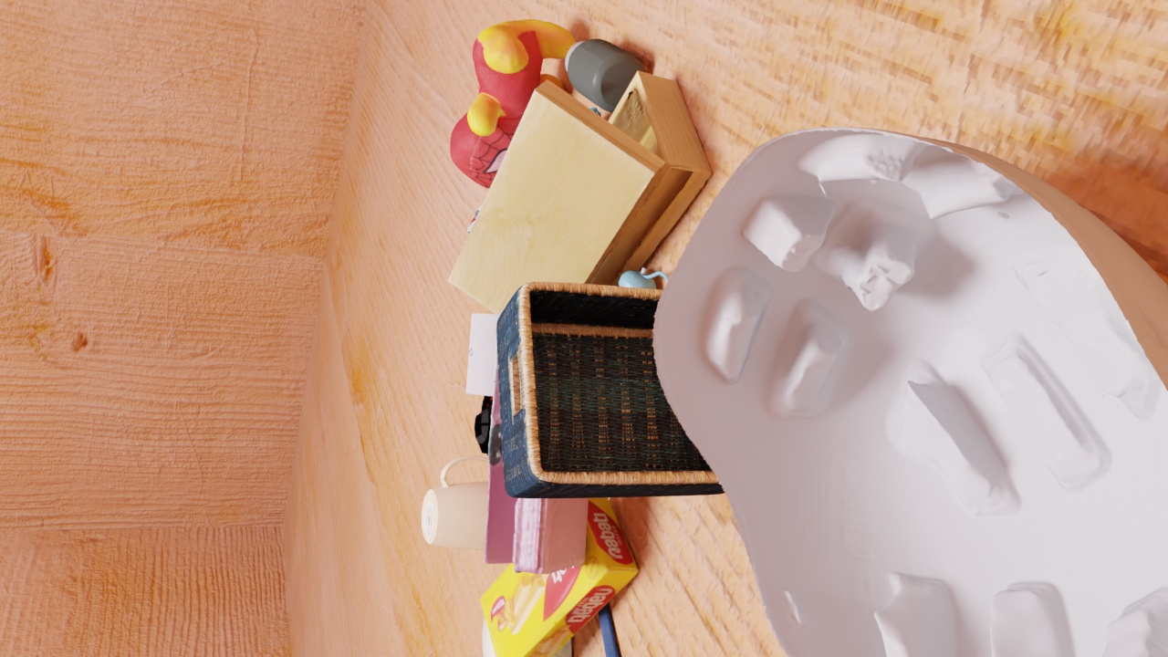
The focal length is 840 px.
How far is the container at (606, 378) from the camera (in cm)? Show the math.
Edge pixels: (506, 486), (721, 486)
Actual size ≈ 15.9 cm
Size in pixels = 721 − 506 = 215 px
Distance = focal length × actual size / size in pixels = 840 × 15.9 / 215 = 62.1 cm
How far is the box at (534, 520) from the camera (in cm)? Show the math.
Edge pixels: (498, 369), (493, 563)
Actual size ≈ 17.8 cm
Size in pixels = √((498 − 493)² + (563 − 369)²) = 194 px
Distance = focal length × actual size / size in pixels = 840 × 17.8 / 194 = 77.1 cm
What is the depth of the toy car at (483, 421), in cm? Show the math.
Edge pixels: (488, 396), (482, 452)
Actual size ≈ 7.7 cm
Size in pixels = √((488 − 482)² + (452 − 396)²) = 56 px
Distance = focal length × actual size / size in pixels = 840 × 7.7 / 56 = 115.5 cm
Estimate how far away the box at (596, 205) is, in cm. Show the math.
Edge pixels: (450, 281), (677, 85)
Actual size ≈ 28.5 cm
Size in pixels = √((677 − 450)² + (281 − 85)²) = 300 px
Distance = focal length × actual size / size in pixels = 840 × 28.5 / 300 = 79.8 cm
